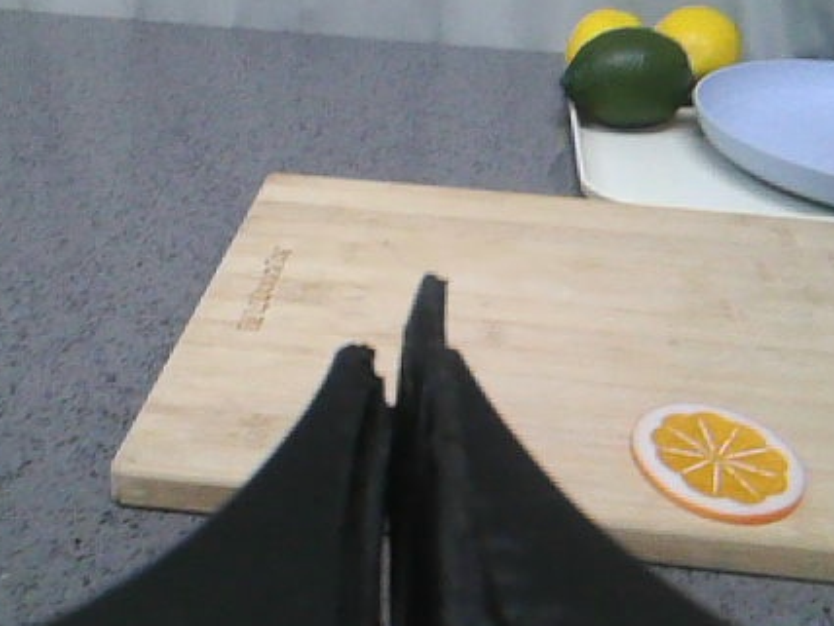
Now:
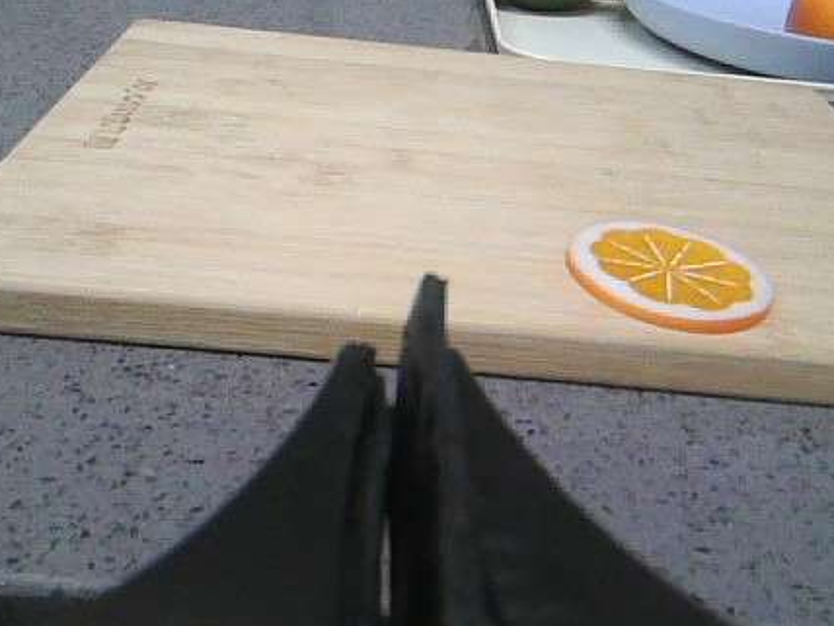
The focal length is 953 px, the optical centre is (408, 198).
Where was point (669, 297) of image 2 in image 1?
[714, 490]
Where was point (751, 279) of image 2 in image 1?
[787, 469]
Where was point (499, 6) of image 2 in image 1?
[584, 126]
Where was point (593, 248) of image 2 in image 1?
[653, 436]
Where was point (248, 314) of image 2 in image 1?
hidden
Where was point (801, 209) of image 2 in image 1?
out of view
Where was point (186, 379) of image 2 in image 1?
hidden
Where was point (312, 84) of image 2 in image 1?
[417, 246]
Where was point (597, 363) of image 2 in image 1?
[652, 548]
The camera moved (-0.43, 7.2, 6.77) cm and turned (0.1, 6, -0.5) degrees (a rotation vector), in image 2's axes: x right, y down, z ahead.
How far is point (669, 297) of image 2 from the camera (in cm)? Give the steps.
Match in image 1: (714, 490)
Lens distortion: small
Without the rotation = (714, 490) rotated by (-0.1, -6, 0.5) degrees = (605, 486)
Parallax in y = 486 - 297 = 189 px
Pixels from centre = 486 - 198 = 288 px
Depth = (focal length * move down - pixels from centre * move ahead) / parallax = (953 * 7.2 - 288 * 6.77) / 189 = (6861.6 - 1949.76) / 189 = 4911.84 / 189 = 26.0 cm
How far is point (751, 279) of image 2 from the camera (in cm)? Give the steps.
Match in image 1: (787, 469)
Lens distortion: small
Without the rotation = (787, 469) rotated by (-0.1, -6, 0.5) degrees = (674, 464)
Parallax in y = 464 - 279 = 185 px
Pixels from centre = 464 - 198 = 266 px
Depth = (focal length * move down - pixels from centre * move ahead) / parallax = (953 * 7.2 - 266 * 6.77) / 185 = (6861.6 - 1800.82) / 185 = 5060.78 / 185 = 27.4 cm
